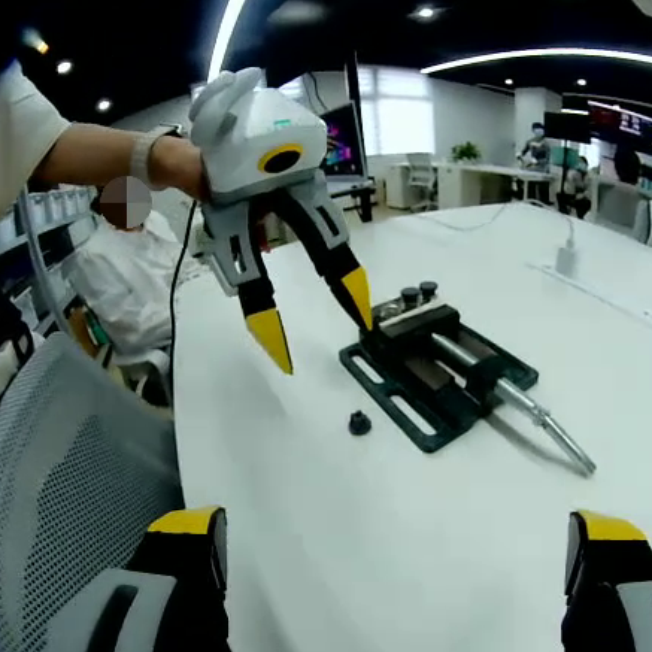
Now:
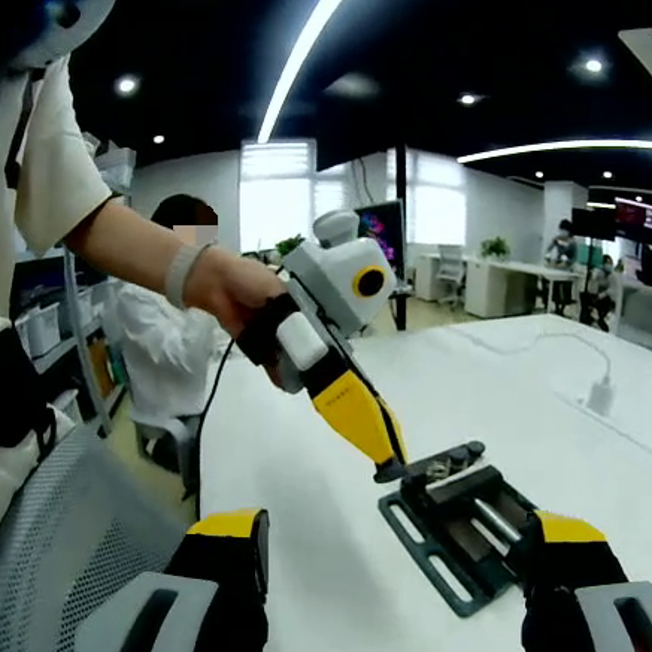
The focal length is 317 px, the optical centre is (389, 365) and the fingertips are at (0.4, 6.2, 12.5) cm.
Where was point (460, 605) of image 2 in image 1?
[423, 439]
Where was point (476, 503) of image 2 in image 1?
[433, 337]
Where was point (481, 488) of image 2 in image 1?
[437, 324]
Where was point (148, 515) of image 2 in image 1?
[124, 406]
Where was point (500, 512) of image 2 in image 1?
[459, 344]
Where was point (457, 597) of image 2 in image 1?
[420, 432]
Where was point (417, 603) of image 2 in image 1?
[380, 445]
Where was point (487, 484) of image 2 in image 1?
[443, 320]
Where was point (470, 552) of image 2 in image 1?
[429, 383]
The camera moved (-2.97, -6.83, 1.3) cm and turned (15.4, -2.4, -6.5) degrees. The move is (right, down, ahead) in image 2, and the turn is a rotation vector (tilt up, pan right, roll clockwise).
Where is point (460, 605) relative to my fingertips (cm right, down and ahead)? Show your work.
In image 1: (423, 439)
Lens distortion: too large to triangulate
Estimated depth ≈ 18.9 cm
Right of the camera ≈ 5.5 cm
Down from the camera ≈ 18.5 cm
From the fingertips = (right, down, depth) - fingertips = (5.5, 18.5, 18.9) - (0.4, 6.2, 12.5) = (5.1, 12.3, 6.4) cm
Between the fingers? no
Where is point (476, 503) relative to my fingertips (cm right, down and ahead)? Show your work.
In image 1: (433, 337)
Lens distortion: too large to triangulate
Estimated depth ≈ 25.6 cm
Right of the camera ≈ 7.8 cm
Down from the camera ≈ 12.3 cm
From the fingertips = (right, down, depth) - fingertips = (7.8, 12.3, 25.6) - (0.4, 6.2, 12.5) = (7.4, 6.1, 13.1) cm
Between the fingers? no
